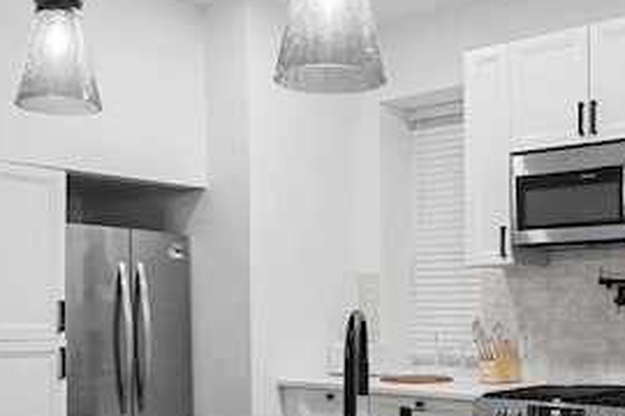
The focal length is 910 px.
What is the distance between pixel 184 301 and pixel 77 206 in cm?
94

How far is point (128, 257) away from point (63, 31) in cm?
213

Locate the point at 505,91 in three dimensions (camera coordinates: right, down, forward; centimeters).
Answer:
(85, -50, 402)

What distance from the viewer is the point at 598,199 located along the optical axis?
366cm

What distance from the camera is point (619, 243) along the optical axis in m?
3.75

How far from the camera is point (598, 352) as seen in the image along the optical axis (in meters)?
4.01

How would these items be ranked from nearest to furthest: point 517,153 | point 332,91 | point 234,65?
1. point 332,91
2. point 517,153
3. point 234,65

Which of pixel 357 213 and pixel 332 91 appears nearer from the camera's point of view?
pixel 332 91

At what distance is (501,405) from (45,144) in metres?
2.27

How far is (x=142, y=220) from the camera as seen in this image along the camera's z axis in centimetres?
511

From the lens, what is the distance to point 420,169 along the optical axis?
5055mm

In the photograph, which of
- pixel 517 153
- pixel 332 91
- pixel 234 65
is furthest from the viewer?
pixel 234 65

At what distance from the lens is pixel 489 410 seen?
358 centimetres

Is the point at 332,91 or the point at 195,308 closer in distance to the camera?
the point at 332,91

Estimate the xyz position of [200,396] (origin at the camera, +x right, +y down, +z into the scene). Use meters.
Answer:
(-0.57, 0.96, 4.60)

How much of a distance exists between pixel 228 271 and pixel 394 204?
104 centimetres

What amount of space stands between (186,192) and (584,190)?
209cm

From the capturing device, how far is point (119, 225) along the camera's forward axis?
5203mm

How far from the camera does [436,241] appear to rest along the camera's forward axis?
4.93 metres

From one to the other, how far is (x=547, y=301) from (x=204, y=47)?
2.18 m

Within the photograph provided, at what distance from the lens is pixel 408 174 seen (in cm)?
507

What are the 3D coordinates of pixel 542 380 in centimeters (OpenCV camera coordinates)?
(108, 81, 416)
